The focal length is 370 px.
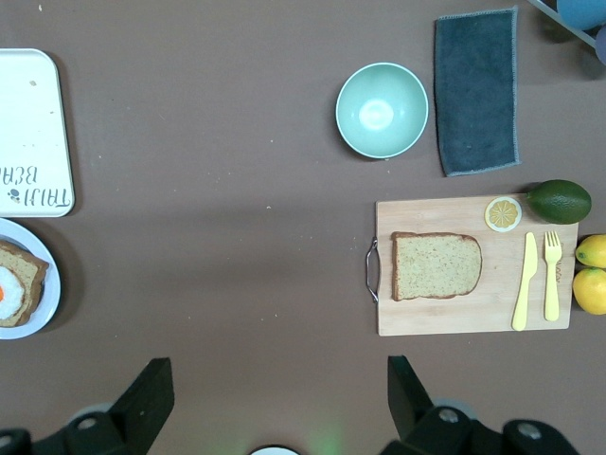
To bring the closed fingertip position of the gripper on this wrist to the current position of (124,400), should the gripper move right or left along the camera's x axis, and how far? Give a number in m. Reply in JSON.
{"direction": "left", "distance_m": 0.047}

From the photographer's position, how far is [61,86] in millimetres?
585

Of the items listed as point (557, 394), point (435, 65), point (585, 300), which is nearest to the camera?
point (435, 65)

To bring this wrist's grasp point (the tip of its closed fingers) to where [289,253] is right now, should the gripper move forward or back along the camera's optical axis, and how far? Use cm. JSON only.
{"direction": "forward", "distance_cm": 46.5}

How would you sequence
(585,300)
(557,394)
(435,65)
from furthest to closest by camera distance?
1. (557,394)
2. (585,300)
3. (435,65)

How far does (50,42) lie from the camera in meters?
0.572

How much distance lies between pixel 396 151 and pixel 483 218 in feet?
0.628

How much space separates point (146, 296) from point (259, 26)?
0.491 metres

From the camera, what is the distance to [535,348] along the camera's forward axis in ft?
2.122

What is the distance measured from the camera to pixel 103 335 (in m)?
0.670

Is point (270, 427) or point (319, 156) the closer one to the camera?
point (319, 156)

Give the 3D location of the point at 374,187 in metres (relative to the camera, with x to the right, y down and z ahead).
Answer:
(0.114, -0.069, 0.603)

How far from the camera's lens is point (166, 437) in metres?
0.709

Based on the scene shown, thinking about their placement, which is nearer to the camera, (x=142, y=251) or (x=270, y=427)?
(x=142, y=251)

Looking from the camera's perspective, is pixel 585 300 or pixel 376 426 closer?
pixel 585 300

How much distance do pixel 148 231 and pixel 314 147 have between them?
1.045 ft

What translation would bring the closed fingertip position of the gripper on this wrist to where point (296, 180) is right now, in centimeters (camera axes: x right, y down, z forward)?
(-0.3, -13.9, 44.0)

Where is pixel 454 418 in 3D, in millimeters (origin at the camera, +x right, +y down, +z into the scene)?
(42, 53, 102)

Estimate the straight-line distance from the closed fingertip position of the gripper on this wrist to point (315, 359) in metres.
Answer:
0.535

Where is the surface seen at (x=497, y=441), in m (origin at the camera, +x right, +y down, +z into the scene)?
(0.053, 0.058, 0.099)

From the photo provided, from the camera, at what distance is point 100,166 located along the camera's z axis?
60.9 cm

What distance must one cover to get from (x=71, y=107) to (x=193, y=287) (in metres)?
0.357

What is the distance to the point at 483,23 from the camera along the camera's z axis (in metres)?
0.546

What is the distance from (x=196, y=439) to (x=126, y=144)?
56.5 centimetres

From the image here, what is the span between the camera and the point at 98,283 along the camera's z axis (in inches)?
25.62

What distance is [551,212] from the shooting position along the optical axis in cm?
54.0

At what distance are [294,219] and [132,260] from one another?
0.296 meters
